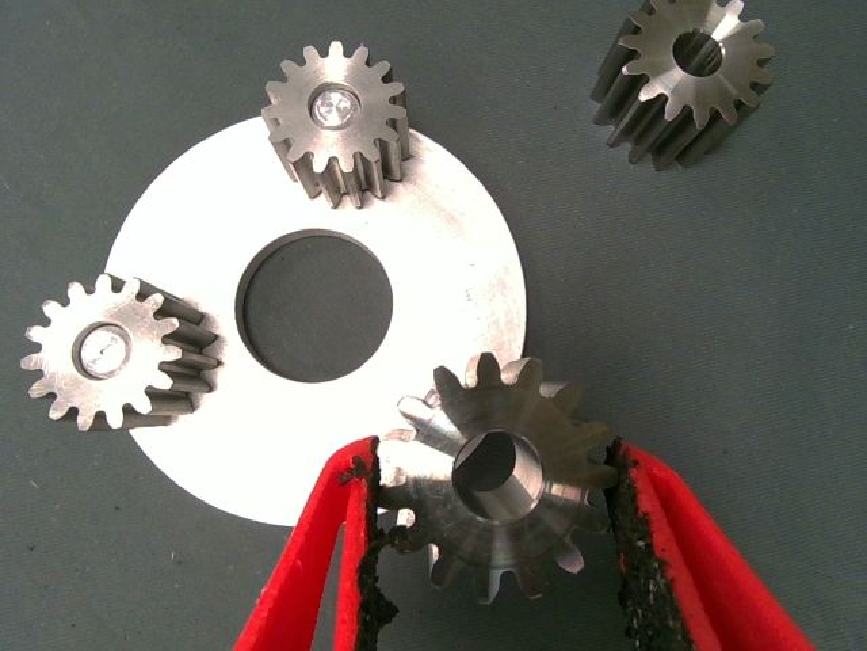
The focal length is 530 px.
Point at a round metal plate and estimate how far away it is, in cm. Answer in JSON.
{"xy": [251, 450], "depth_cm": 16.4}
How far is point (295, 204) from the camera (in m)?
0.18
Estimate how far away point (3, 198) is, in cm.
17.9
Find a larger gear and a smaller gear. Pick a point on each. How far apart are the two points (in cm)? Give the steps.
Larger gear: at (492, 475), depth ≈ 9.0 cm
Smaller gear: at (335, 118), depth ≈ 15.5 cm
Difference across the image ≈ 9.6 cm
Depth difference = 15.5 − 9.0 = 6.5 cm
Straight-line distance = √(difference across the image² + depth difference²) = √(9.6² + 6.5²) = 11.6 cm
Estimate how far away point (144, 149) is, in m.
0.18
